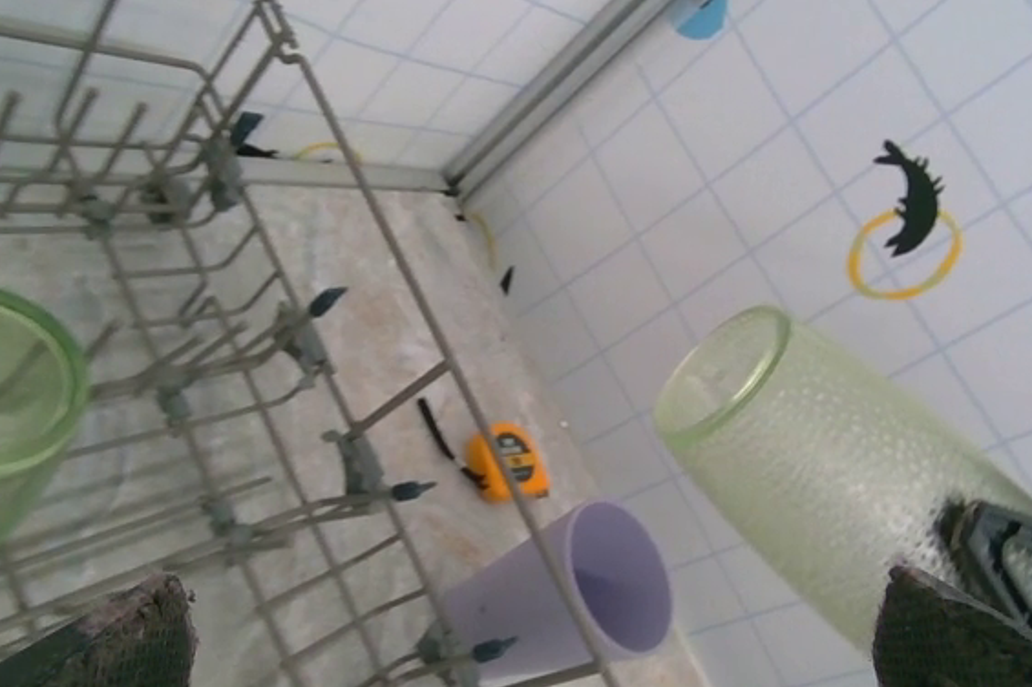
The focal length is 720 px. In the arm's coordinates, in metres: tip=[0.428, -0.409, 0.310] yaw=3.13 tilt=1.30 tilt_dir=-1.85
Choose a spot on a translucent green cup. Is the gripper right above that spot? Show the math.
Translucent green cup: pixel (13, 366)
Where the gripper would land: below the image
Offset right in the image ≈ -0.069 m
Offset up in the image ≈ 0.111 m
Image right, in the arm's axes = (cos(yaw), sin(yaw)) = (cos(3.13), sin(3.13)) = (-1.000, 0.012)
Image up, in the arm's axes = (-sin(yaw), cos(yaw)) = (-0.012, -1.000)
Move = offset right × image right + offset up × image up = -0.069 × (-1.000, 0.012) + 0.111 × (-0.012, -1.000) = (0.068, -0.112) m
New position = tip + move = (0.428, -0.409) + (0.068, -0.112) = (0.496, -0.521) m
Length of the move = √(0.068² + (-0.112)²) = 0.131 m
Lined up (within 0.02 m)? 0.131 ≥ 0.02, so no
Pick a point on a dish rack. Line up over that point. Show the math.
Dish rack: pixel (95, 183)
Where the gripper would land: below the image
Offset right in the image ≈ -0.083 m
Offset up in the image ≈ 0.287 m
Image right, in the arm's axes = (cos(yaw), sin(yaw)) = (cos(3.13), sin(3.13)) = (-1.000, 0.012)
Image up, in the arm's axes = (-sin(yaw), cos(yaw)) = (-0.012, -1.000)
Move = offset right × image right + offset up × image up = -0.083 × (-1.000, 0.012) + 0.287 × (-0.012, -1.000) = (0.080, -0.288) m
New position = tip + move = (0.428, -0.409) + (0.080, -0.288) = (0.508, -0.697) m
Length of the move = √(0.080² + (-0.288)²) = 0.299 m
Already lined up (within 0.02 m)? 0.299 ≥ 0.02, so no
